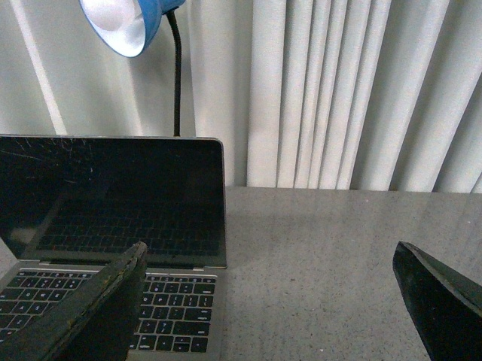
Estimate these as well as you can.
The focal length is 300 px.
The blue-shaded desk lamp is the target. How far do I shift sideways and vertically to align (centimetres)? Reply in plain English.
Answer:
Needs 15.1 cm to the left and 5.7 cm up to point at the blue-shaded desk lamp.
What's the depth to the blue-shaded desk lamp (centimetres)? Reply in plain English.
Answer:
Depth: 36.4 cm.
